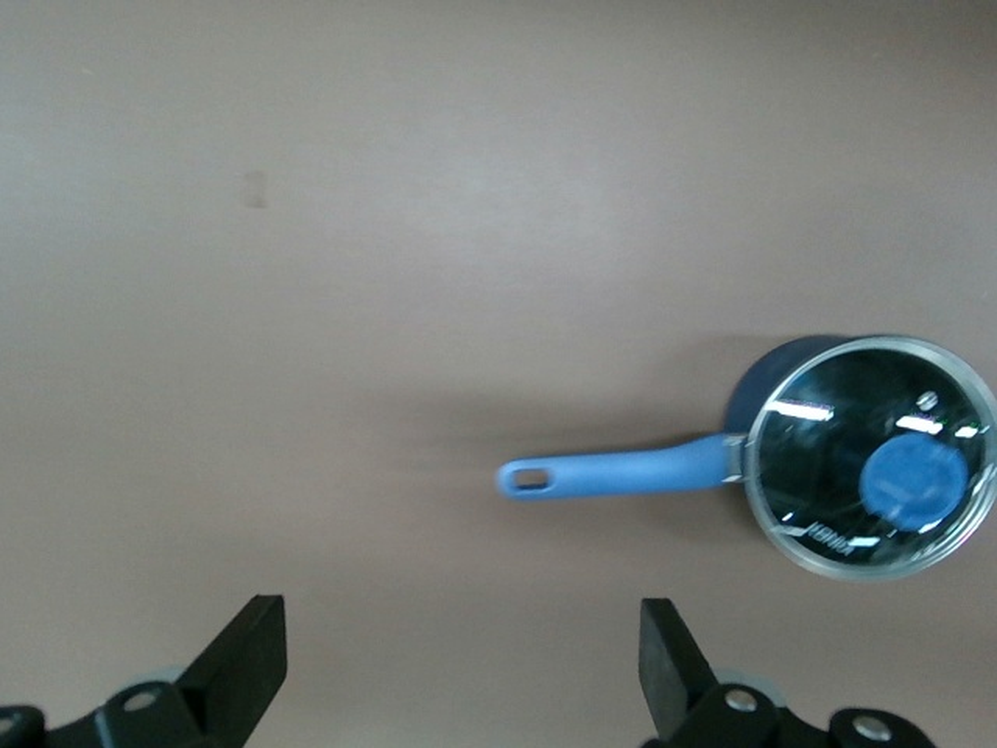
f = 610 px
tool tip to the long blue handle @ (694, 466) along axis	25 cm
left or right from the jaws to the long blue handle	Right
